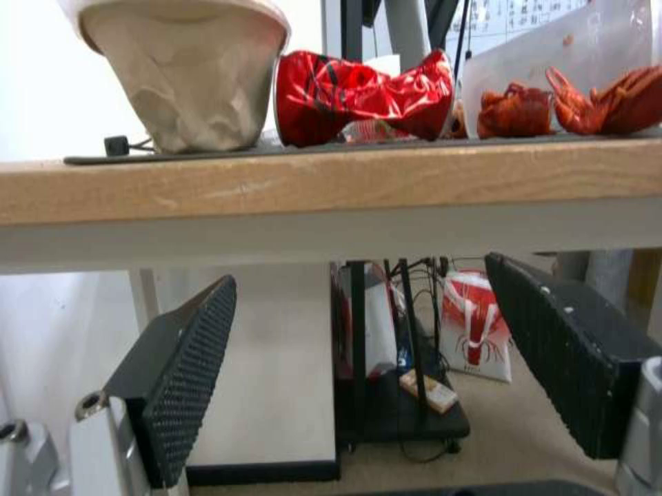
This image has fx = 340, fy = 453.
Prompt: Give me the depth of pixel column 313, row 450.
[A] 39.5 inches
[B] 20.7 inches
Response: [A] 39.5 inches

Prompt: dist pixel column 596, row 446 to pixel column 313, row 450?
[A] 40.0 inches
[B] 18.4 inches
[C] 3.9 inches
[D] 8.4 inches
Response: [A] 40.0 inches

Prompt: Check whether the distance from the camera to pixel column 194, row 189 exceeds 5.5 inches.
[A] No
[B] Yes
Response: [B] Yes

Prompt: How far off is pixel column 596, row 446 from whoever took this picture?
[A] 1.4 inches
[B] 6.6 inches
[C] 3.1 inches
Response: [C] 3.1 inches

Prompt: Given pixel column 231, row 372 and pixel column 435, row 364, return the one farther from the camera.
[A] pixel column 231, row 372
[B] pixel column 435, row 364
Response: [B] pixel column 435, row 364

Prompt: the depth at pixel column 506, row 64?
[A] 20.7 inches
[B] 11.3 inches
Response: [B] 11.3 inches

Prompt: i need the depth for pixel column 450, row 337
[A] 107.1 inches
[B] 55.9 inches
[C] 15.2 inches
[D] 29.2 inches
Response: [B] 55.9 inches

